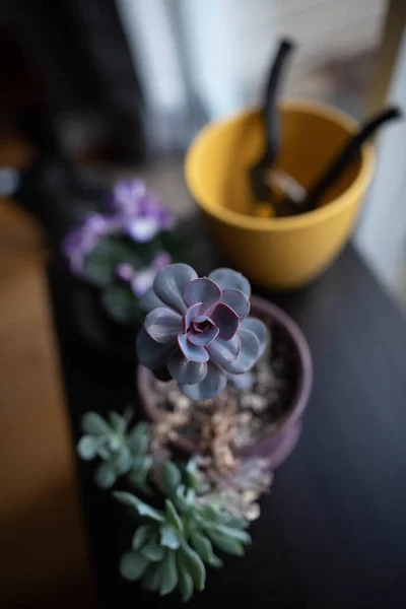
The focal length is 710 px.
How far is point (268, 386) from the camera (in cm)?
48.2
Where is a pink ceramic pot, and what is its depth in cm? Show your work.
Location: (287, 422)
Edge pixels: (174, 443), (312, 365)
Span in pixels = √((312 − 174)² + (443 − 365)²) = 159 px
Physical span ≈ 10.1 cm
Depth = focal length × physical span / span in pixels = 710 × 10.1 / 159 = 45.1 cm
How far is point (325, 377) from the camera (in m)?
0.527
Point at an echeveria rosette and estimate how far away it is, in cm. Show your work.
Location: (199, 329)
Edge pixels: (171, 265), (224, 387)
Span in pixels = √((224 − 171)² + (387 − 265)²) = 133 px
Physical span ≈ 6.8 cm
Depth = focal length × physical span / span in pixels = 710 × 6.8 / 133 = 36.3 cm
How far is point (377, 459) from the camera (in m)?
0.485
